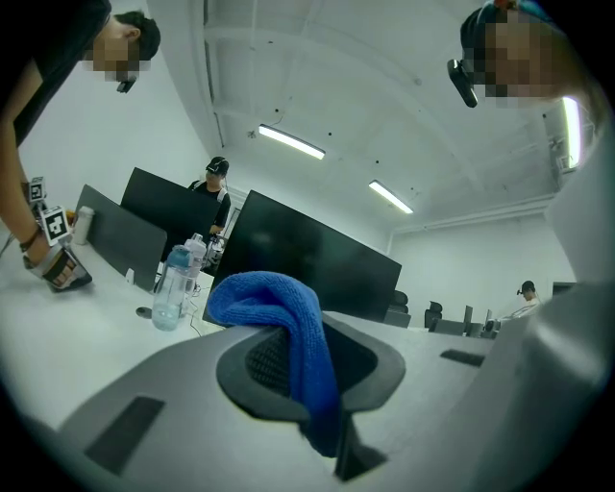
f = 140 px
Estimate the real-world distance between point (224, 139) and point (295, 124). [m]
1.988 meters
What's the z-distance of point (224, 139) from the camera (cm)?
293.2 centimeters
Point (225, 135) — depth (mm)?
2853 millimeters
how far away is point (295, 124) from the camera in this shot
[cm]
232.9 centimeters
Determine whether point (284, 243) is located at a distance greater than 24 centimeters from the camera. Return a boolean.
True
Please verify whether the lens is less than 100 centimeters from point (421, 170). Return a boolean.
False
